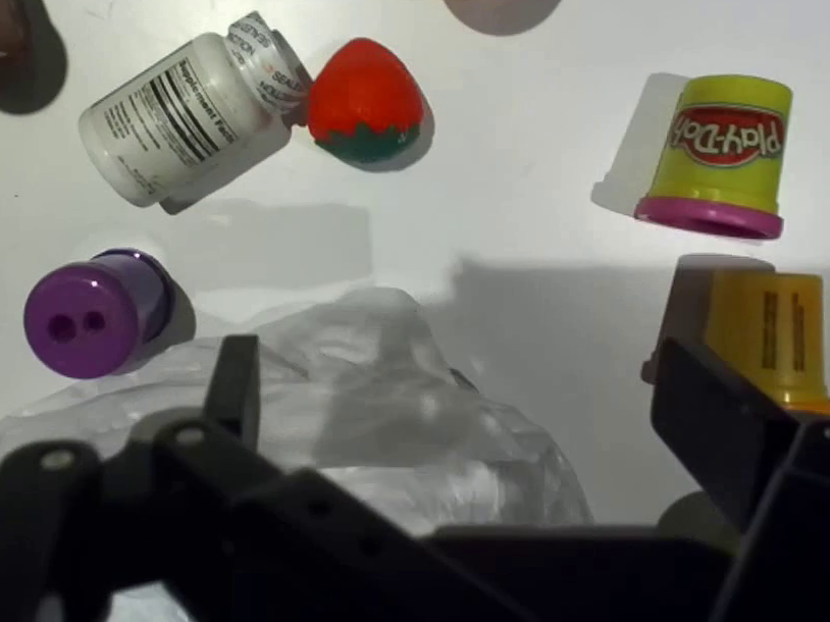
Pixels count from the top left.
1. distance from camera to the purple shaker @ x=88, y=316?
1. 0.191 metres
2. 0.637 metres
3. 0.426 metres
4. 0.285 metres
4
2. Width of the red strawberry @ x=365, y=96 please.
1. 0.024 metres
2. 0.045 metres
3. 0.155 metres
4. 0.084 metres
2
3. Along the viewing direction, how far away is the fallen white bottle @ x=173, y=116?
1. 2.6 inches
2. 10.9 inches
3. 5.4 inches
2
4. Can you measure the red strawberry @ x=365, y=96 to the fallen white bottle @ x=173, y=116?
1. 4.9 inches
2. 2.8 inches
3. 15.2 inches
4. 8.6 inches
2
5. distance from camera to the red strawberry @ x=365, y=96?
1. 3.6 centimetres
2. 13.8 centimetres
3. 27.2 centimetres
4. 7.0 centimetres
3
